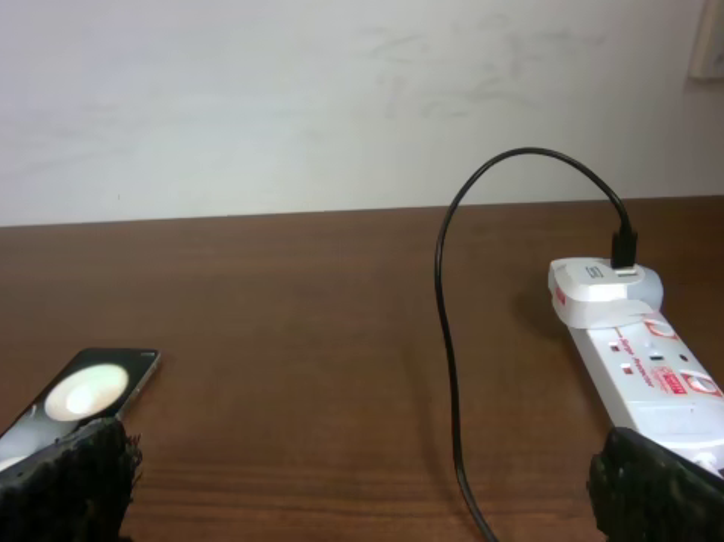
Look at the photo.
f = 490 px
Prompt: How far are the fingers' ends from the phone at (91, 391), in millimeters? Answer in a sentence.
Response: Measured at the fingertips, my distance to the phone at (91, 391) is 335 mm.

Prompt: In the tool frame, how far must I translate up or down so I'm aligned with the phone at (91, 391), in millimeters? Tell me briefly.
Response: The gripper should go 158 mm down.

